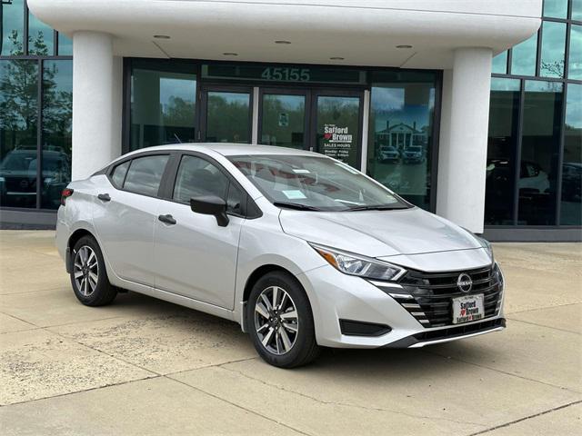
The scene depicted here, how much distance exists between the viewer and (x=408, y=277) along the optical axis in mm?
4742

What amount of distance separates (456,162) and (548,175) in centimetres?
360

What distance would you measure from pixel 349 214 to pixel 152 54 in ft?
29.0

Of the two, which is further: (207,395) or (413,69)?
(413,69)

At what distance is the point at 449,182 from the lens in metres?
11.5

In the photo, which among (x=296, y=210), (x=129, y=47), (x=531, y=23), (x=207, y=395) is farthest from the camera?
(x=129, y=47)

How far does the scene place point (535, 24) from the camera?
1054 cm

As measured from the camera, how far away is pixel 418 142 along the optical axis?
13969 mm

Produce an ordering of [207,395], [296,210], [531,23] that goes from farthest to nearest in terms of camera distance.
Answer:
1. [531,23]
2. [296,210]
3. [207,395]

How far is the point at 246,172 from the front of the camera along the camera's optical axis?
228 inches

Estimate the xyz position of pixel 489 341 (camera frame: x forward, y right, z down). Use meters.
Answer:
(6.06, 1.70, 1.06)

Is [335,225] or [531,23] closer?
[335,225]

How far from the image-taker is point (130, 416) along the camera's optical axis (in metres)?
4.12

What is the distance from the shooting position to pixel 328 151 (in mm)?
13719

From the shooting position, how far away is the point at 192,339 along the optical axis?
5.84 meters

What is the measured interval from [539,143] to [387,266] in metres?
10.3

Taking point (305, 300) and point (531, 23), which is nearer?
point (305, 300)

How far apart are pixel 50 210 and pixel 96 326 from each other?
318 inches

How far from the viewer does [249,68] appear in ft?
44.3

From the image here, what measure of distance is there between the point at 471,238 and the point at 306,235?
1.43 m

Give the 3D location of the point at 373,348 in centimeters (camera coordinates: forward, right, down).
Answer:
(471, 55, 87)

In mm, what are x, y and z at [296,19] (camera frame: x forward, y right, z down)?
(10320, 73, -2893)

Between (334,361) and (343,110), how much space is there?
9007 millimetres
